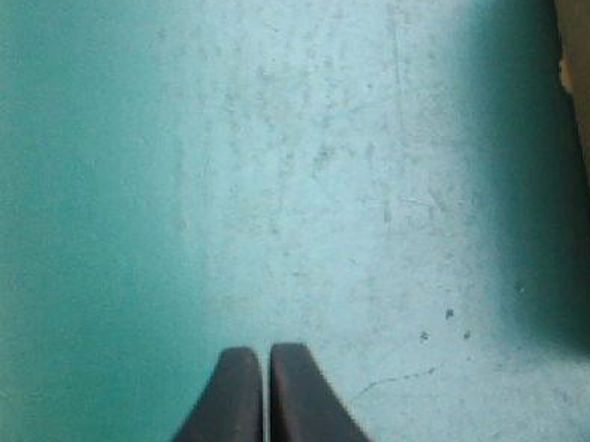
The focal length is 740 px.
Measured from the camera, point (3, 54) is 27.1 centimetres away.
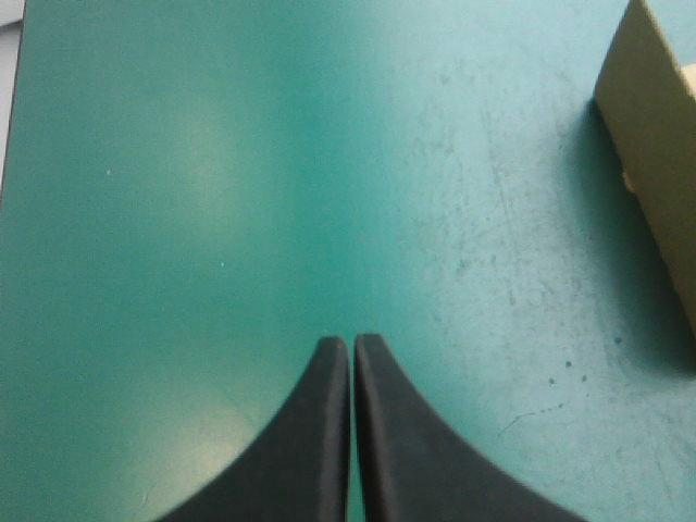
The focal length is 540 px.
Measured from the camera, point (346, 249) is 33.9 centimetres away.
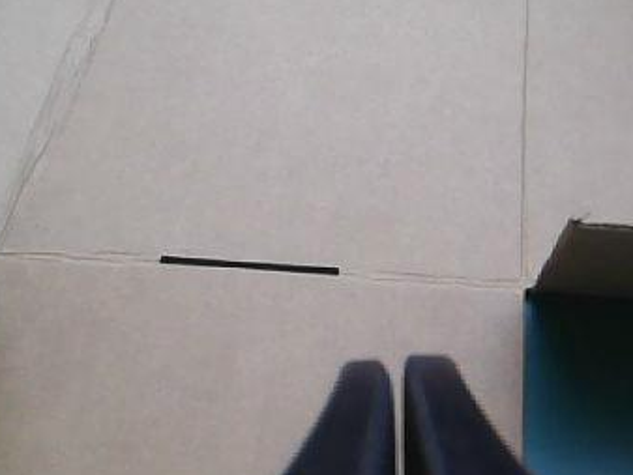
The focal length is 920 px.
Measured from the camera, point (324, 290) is 30.2 centimetres away.
